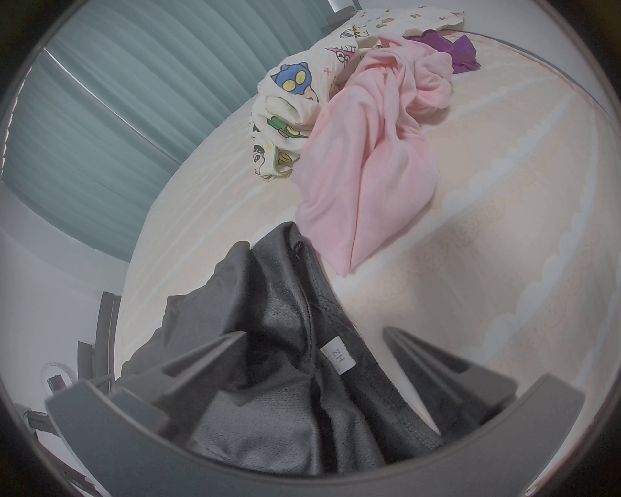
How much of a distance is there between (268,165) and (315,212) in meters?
0.114

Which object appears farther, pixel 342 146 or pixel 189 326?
pixel 189 326

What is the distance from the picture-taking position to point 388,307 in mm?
88

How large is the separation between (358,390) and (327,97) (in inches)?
9.31

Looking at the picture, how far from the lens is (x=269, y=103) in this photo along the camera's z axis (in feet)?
0.415

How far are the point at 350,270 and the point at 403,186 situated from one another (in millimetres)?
59

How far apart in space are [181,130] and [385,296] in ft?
5.358

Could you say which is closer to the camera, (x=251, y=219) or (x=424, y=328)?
(x=424, y=328)

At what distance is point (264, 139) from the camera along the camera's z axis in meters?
0.176

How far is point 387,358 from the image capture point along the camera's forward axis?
77 mm

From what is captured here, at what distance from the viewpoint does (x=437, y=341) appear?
68mm

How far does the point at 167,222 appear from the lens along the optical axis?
1.326 feet

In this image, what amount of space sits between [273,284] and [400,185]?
3.99 inches

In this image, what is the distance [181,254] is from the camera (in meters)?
0.248

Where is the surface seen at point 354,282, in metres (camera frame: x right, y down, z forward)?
(0.028, 0.021, 0.103)

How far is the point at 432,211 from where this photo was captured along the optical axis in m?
0.094

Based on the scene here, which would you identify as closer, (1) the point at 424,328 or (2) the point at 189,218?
(1) the point at 424,328

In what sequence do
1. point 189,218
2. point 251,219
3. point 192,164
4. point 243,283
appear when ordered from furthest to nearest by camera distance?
point 192,164, point 189,218, point 251,219, point 243,283

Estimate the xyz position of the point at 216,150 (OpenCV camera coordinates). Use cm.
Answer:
(-28.9, -30.4, 43.2)

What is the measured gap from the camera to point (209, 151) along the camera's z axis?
501 mm

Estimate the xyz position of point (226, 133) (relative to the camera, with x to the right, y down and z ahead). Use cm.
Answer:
(-30.6, -41.8, 49.7)

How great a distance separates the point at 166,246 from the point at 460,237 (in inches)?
18.94

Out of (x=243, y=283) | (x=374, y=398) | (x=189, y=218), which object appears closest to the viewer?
(x=374, y=398)
